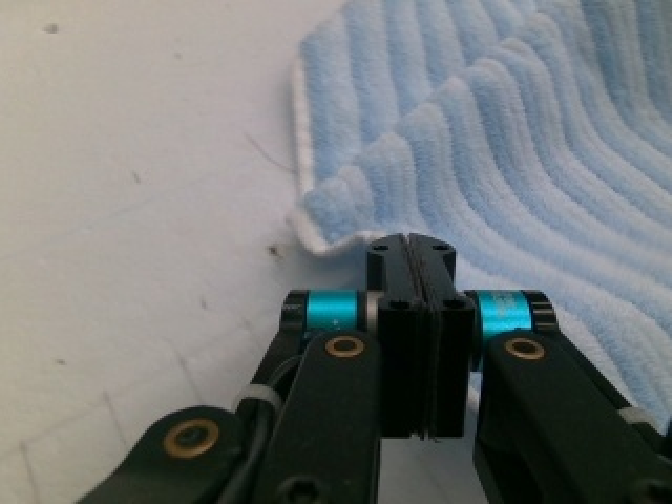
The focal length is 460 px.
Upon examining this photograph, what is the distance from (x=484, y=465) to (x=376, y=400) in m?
0.028

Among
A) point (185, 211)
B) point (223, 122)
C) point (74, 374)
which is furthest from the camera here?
point (223, 122)

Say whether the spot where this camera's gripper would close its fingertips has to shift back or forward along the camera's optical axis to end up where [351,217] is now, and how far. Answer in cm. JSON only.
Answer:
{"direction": "forward", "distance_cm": 3.7}

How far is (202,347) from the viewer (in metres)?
0.130

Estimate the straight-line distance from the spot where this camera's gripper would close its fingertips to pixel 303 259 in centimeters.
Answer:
4.2

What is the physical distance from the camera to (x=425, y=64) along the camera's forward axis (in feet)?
0.618

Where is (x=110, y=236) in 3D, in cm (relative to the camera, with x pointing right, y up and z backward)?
(-7.2, 0.5, -14.9)

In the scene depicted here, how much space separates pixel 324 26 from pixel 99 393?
162 mm

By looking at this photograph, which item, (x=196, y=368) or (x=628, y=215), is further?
(x=628, y=215)

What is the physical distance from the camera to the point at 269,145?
0.175m

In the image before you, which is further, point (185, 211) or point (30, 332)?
point (185, 211)

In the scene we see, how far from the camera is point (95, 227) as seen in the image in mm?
150

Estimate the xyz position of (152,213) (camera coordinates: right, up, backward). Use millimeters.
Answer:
(-61, 13, -155)

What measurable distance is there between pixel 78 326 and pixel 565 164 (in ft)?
0.582

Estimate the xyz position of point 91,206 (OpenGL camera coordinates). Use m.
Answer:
(-0.081, 0.015, -0.155)

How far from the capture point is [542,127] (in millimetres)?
174

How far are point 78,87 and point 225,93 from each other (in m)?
0.058

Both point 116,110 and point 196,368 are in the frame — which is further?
point 116,110

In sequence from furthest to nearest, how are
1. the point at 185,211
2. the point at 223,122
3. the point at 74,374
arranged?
the point at 223,122 → the point at 185,211 → the point at 74,374

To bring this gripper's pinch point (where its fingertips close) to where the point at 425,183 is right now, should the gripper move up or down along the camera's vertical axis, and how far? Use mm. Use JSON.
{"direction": "up", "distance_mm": 32}

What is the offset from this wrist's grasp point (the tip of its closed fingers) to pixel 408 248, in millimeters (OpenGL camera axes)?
(2, 8, 3)

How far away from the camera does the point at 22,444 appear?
11.4 cm

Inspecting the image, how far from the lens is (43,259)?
0.469 ft

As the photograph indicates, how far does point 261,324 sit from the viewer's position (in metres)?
0.134

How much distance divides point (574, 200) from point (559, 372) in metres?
0.125

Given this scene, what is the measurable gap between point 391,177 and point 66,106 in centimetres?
12.9

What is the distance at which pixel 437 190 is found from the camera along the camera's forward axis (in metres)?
0.163
